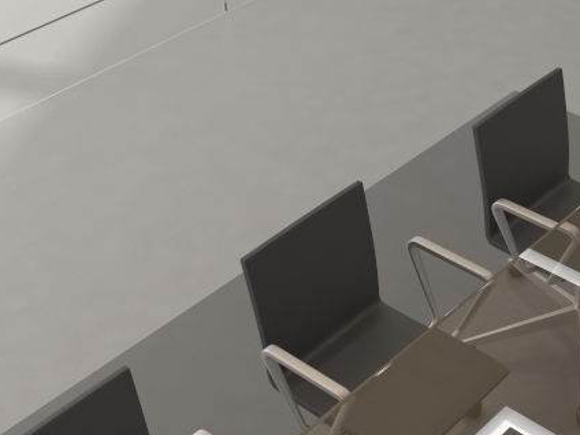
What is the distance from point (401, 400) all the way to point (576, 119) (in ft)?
8.07

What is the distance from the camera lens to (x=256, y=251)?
9.74 ft

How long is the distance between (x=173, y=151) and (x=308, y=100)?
626mm

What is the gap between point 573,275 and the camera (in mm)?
2914

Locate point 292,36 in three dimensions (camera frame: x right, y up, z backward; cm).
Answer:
(1, 83, -554)

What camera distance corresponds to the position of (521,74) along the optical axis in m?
5.11

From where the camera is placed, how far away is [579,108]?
4859mm

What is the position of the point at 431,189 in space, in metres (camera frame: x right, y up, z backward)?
(0.53, 0.10, -4.48)

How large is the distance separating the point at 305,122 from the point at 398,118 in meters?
0.38

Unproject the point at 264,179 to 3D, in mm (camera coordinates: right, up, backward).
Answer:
(-94, 144, -4630)

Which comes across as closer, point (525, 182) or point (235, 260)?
point (525, 182)

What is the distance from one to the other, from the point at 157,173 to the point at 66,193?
346 mm

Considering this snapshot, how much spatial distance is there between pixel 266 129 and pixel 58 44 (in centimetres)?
98

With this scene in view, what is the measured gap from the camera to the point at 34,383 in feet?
12.6

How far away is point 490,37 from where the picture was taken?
5.40 m

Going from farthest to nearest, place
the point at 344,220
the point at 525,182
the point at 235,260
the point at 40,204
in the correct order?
the point at 40,204 → the point at 235,260 → the point at 525,182 → the point at 344,220

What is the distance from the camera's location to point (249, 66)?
5347 millimetres

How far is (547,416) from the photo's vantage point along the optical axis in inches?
101

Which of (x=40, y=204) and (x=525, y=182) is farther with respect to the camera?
(x=40, y=204)

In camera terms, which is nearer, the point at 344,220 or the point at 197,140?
the point at 344,220

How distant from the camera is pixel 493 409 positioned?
2.59 metres

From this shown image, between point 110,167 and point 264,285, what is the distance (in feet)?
6.29

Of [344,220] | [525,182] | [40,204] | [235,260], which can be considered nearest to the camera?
[344,220]
